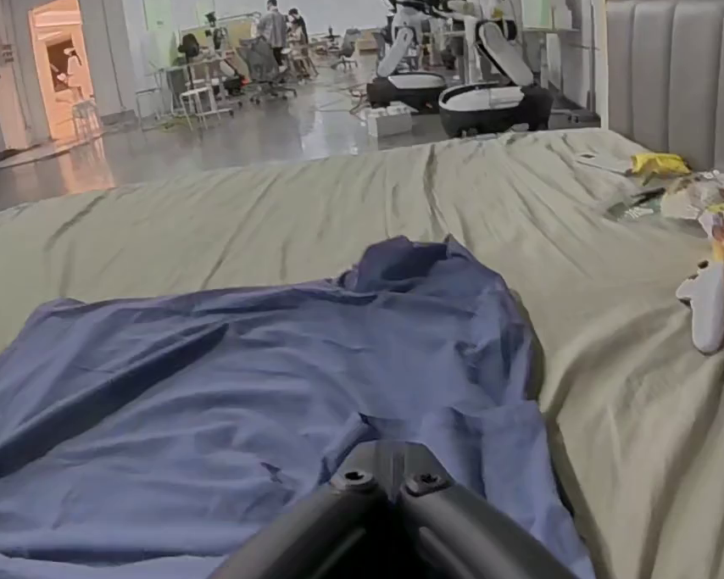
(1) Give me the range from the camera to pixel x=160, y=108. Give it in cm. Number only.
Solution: 637
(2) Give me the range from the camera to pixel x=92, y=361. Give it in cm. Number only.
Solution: 50
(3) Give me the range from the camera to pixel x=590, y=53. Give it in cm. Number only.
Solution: 306
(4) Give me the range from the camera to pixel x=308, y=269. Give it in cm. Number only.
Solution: 65
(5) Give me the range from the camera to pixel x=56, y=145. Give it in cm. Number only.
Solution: 587
